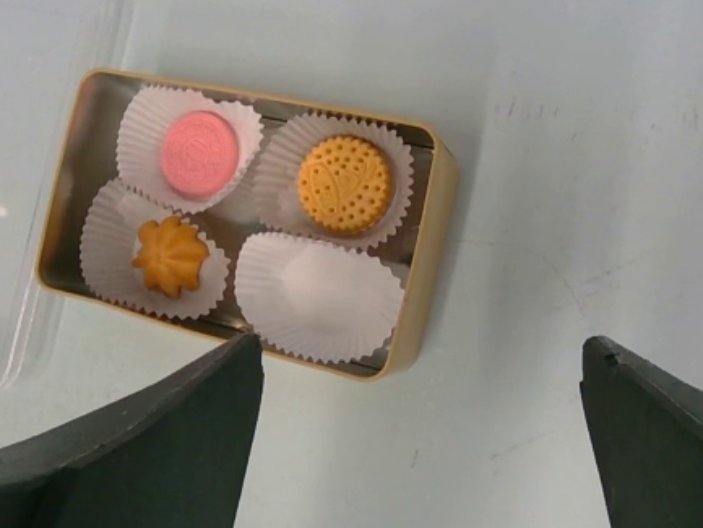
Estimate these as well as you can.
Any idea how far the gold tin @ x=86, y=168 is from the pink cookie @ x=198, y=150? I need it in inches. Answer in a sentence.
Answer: The actual distance between the gold tin @ x=86, y=168 and the pink cookie @ x=198, y=150 is close to 2.2 in.
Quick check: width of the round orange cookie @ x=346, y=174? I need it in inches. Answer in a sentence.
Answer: A gripper closing on the round orange cookie @ x=346, y=174 needs an opening of about 1.9 in.
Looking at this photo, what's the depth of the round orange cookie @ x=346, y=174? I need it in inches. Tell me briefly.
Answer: The depth of the round orange cookie @ x=346, y=174 is 12.3 in.
